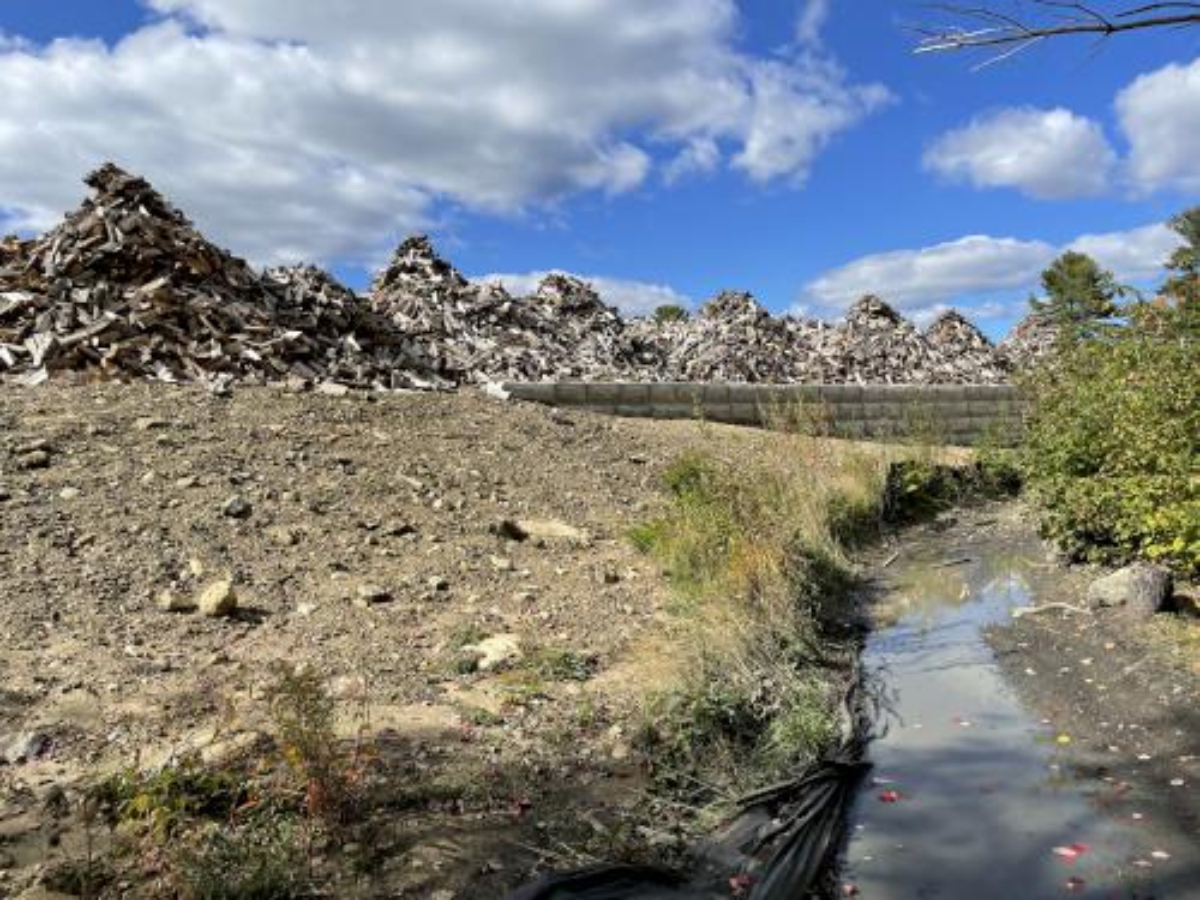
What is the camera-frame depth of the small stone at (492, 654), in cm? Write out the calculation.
Edge pixels: (473, 659), (521, 641)
Actual size across the view ≈ 24.2 cm
Apparent size = √((521 − 473)² + (659 − 641)²) = 51 px
Focal length ≈ 1060 px
Distance from the camera = focal length × actual size / apparent size = 1060 × 24.2 / 51 = 503.0 cm
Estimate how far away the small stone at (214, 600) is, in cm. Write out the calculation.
Edge pixels: (196, 599), (237, 599)
Actual size across the view ≈ 19.6 cm
Apparent size = 237 − 196 = 41 px
Distance from the camera = focal length × actual size / apparent size = 1060 × 19.6 / 41 = 506.7 cm
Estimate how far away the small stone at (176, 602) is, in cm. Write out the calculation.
Edge pixels: (155, 599), (196, 603)
Actual size across the view ≈ 20.1 cm
Apparent size = √((196 − 155)² + (603 − 599)²) = 41 px
Distance from the camera = focal length × actual size / apparent size = 1060 × 20.1 / 41 = 519.7 cm
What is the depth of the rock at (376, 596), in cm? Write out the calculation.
Edge pixels: (356, 596), (391, 593)
Actual size across the view ≈ 18.9 cm
Apparent size = √((391 − 356)² + (596 − 593)²) = 35 px
Distance from the camera = focal length × actual size / apparent size = 1060 × 18.9 / 35 = 572.4 cm
